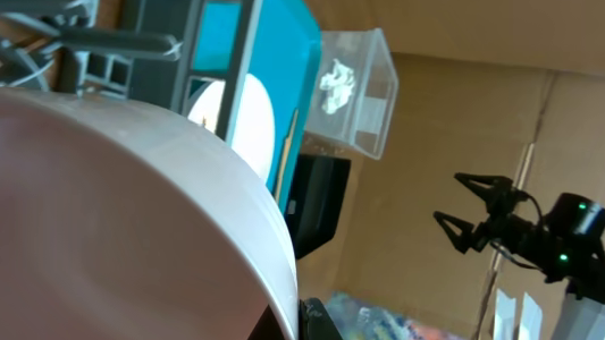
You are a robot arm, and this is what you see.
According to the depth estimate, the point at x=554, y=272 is 0.572 meters from the camera.
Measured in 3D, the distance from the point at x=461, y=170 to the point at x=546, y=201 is 0.238 meters.
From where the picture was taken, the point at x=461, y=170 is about 1.102 meters away.
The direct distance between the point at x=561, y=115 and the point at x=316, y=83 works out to 0.813 meters.
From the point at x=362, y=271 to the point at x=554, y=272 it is 0.683 meters.
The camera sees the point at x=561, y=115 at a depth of 1.023 meters.
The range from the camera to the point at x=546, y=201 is 1.027 meters.
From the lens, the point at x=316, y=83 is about 0.596 meters away.
